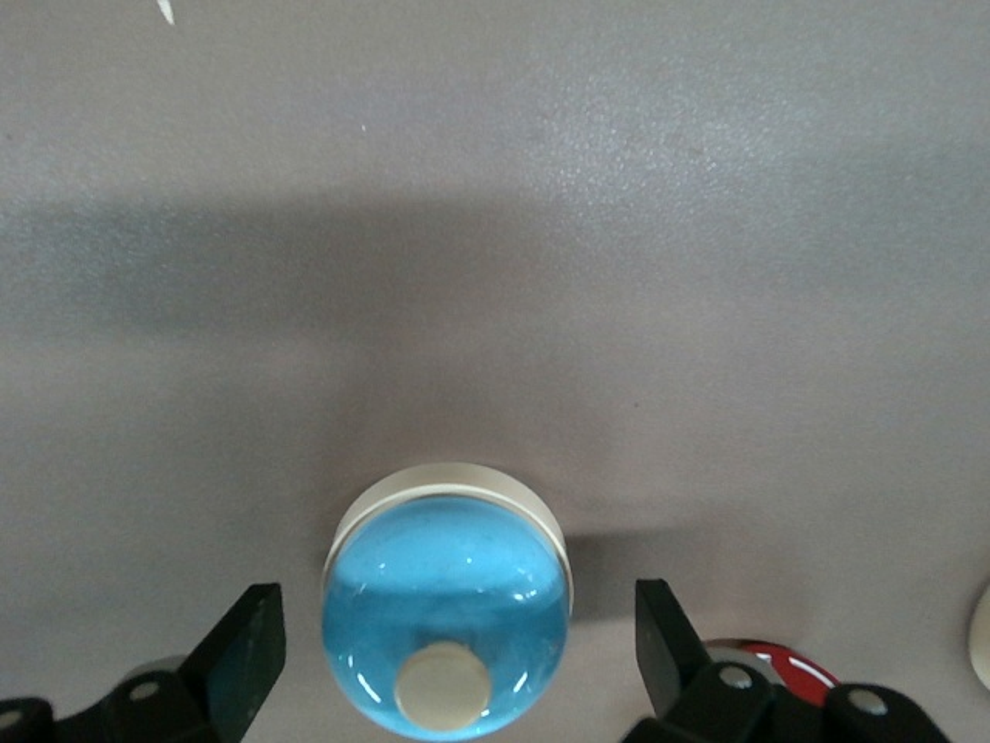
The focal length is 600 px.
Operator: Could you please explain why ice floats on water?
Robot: Ice floats because it is less dense than liquid water.
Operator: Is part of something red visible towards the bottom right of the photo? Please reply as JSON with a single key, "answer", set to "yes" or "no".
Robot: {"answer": "yes"}
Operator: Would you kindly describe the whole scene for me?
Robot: A robot gripper's two black fingers are on either side of a shiny blue dome with a cream rim and a cream round knob. They are over a plain greyish surface with soft shadows and a patch of glare. Part of a red object shows behind the right finger, and a cream-coloured object is cut off at the right edge.
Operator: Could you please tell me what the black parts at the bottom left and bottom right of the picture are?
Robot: The gripper's fingers
